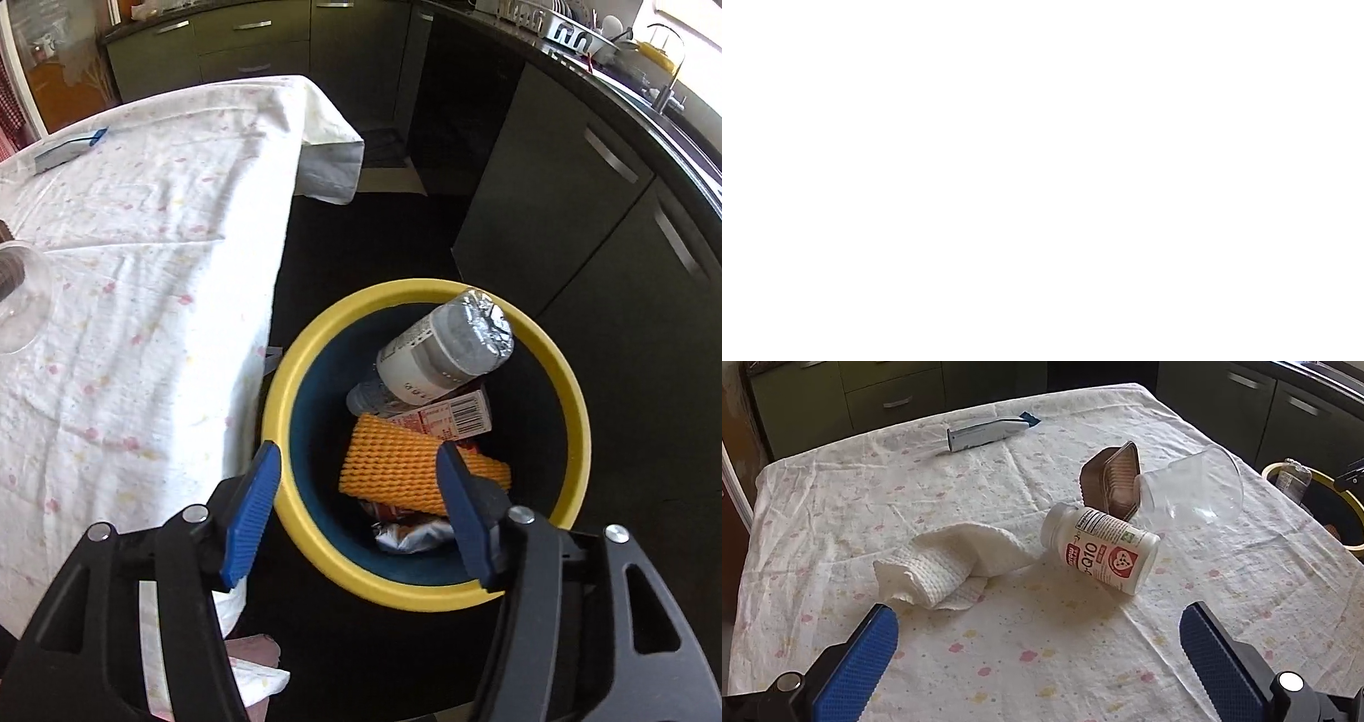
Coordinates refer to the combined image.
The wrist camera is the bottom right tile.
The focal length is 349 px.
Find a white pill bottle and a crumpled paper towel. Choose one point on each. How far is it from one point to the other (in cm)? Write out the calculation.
White pill bottle: at (1104, 548), depth ~ 23.2 cm
Crumpled paper towel: at (954, 565), depth ~ 24.0 cm
Offset across the image ~ 10.5 cm
Depth offset = 24.0 - 23.2 = 0.8 cm
Straight-line distance = sqrt(offset across the image**2 + depth offset**2) = sqrt(10.5**2 + 0.8**2) = 10.5 cm
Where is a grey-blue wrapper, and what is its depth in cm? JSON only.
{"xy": [988, 433], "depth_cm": 42.6}
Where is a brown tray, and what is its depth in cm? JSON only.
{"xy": [1112, 477], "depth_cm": 28.2}
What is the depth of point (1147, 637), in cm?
21.6
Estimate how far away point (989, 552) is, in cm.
24.9
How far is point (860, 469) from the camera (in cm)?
38.7
